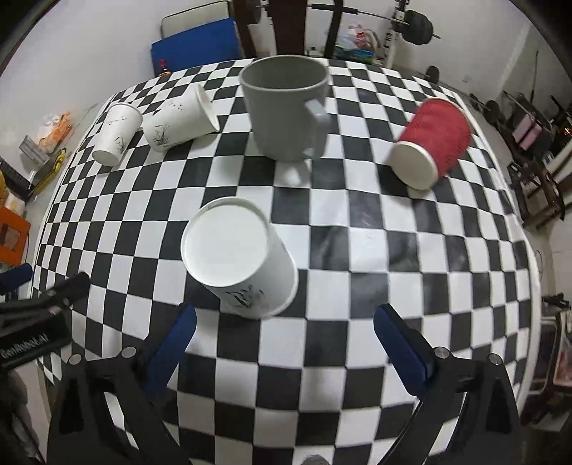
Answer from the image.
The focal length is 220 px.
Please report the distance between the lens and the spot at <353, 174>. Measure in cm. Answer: 23.4 cm from the camera.
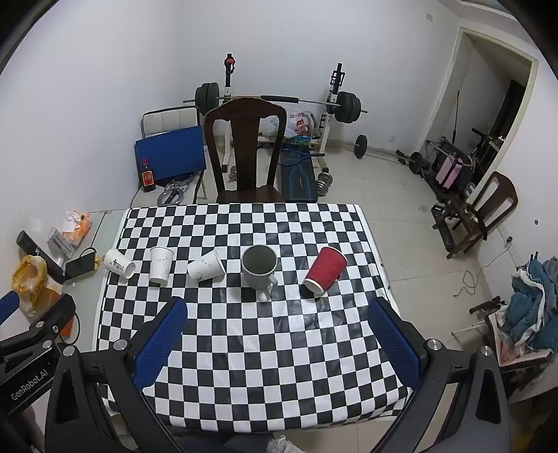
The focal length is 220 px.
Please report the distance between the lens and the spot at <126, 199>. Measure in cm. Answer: 104.3 cm from the camera.
